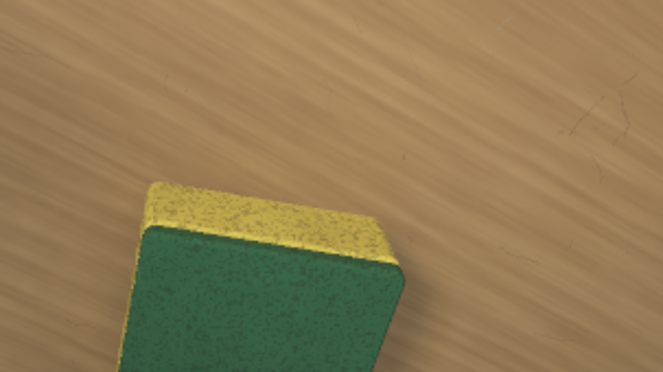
Between point (570, 281) and point (340, 303), which is nearer the lens?

Of point (340, 303) and point (570, 281), the one in front from the camera's view is point (340, 303).

What's the as-the-crow-flies distance from point (366, 311) to the sponge at pixel (241, 364)?

Taking depth into account, point (366, 311) and the sponge at pixel (241, 364) are 37 mm apart.

Has the sponge at pixel (241, 364) got more than 320 mm of space between it and the camera? (yes/no)

No.

